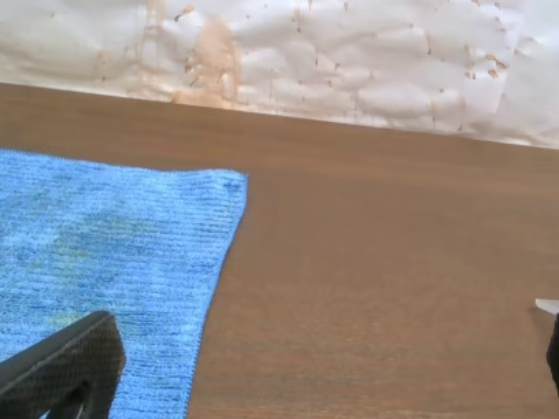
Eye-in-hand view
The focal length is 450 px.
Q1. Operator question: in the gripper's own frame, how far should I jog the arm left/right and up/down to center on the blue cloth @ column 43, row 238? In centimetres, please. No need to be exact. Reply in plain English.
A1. To center the blue cloth @ column 43, row 238 on the tool axis, the gripper moves 23 cm to the left and 12 cm down.

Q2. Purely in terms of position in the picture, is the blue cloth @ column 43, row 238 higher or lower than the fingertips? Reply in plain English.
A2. The blue cloth @ column 43, row 238 is higher in the picture.

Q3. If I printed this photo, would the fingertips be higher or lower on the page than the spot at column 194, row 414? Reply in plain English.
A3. In the photo, the fingertips appear higher than the spot at column 194, row 414.

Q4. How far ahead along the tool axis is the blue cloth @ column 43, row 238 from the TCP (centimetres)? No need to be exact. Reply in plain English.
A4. Moving straight along its axis, the tool tip reaches the level of the blue cloth @ column 43, row 238 after 20 cm.

